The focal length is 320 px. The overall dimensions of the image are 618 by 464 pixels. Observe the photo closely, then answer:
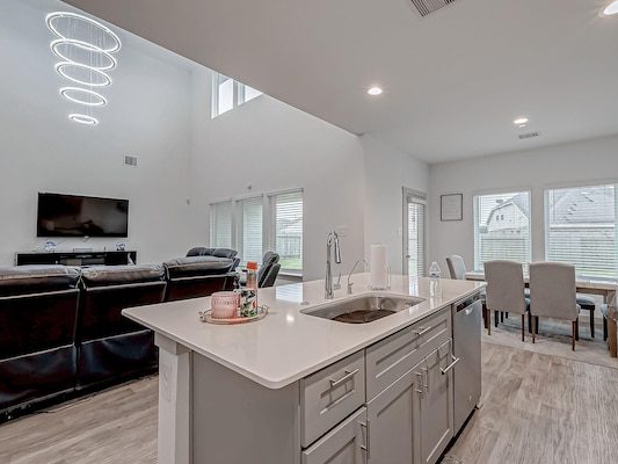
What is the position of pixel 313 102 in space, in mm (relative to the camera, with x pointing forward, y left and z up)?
(3484, -62, 1410)

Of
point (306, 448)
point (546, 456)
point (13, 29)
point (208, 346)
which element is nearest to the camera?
point (306, 448)

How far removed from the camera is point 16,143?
19.5 feet

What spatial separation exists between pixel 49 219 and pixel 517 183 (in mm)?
8306

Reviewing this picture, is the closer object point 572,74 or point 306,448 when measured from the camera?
point 306,448

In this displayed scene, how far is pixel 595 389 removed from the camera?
251 cm

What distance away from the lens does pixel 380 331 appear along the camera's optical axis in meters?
1.23

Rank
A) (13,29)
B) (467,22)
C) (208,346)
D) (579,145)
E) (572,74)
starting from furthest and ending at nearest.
(13,29) > (579,145) > (572,74) > (467,22) > (208,346)

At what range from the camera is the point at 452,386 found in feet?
5.88

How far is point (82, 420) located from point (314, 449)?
6.96ft

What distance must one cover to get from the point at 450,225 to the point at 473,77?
3.45 m

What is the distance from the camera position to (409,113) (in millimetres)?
3691

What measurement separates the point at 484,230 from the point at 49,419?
594cm

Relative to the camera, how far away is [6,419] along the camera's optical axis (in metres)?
2.28

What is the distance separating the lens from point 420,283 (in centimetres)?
241

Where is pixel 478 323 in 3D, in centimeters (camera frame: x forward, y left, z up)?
(222, -121, -65)

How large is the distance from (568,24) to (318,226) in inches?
143

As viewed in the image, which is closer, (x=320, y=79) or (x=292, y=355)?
(x=292, y=355)

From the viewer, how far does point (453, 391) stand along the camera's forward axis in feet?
5.94

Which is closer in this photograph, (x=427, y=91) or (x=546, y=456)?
(x=546, y=456)

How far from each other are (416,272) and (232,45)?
455 centimetres

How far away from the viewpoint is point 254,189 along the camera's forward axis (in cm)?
630

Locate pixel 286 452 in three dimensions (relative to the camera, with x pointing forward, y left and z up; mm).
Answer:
(939, 61, -642)
